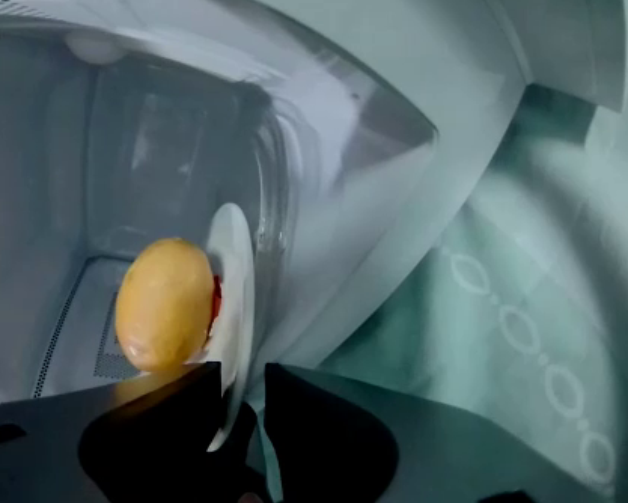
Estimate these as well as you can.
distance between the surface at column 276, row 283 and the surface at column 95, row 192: 0.285 m.
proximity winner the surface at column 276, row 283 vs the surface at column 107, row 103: The surface at column 276, row 283.
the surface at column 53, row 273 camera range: 0.149 m.
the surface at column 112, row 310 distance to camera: 0.223 m.
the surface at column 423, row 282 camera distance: 0.099 m.
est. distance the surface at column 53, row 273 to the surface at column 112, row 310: 0.097 m.
